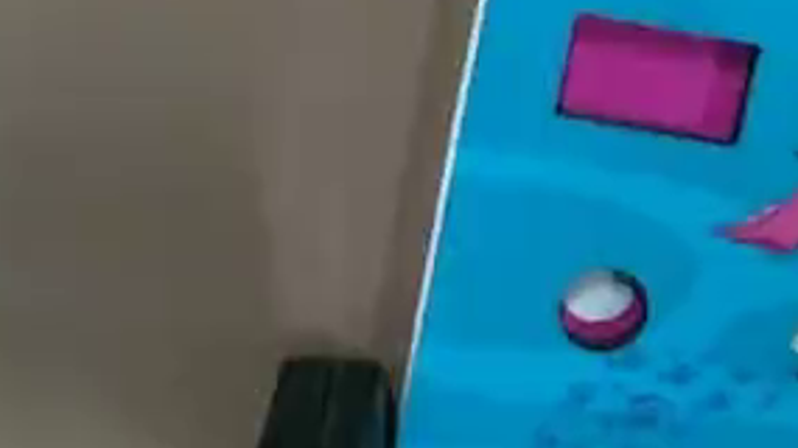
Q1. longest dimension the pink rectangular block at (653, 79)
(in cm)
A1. 2.5 cm

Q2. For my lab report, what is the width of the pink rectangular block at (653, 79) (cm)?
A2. 1.3 cm

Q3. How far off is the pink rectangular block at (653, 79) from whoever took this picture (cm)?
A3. 14.6 cm

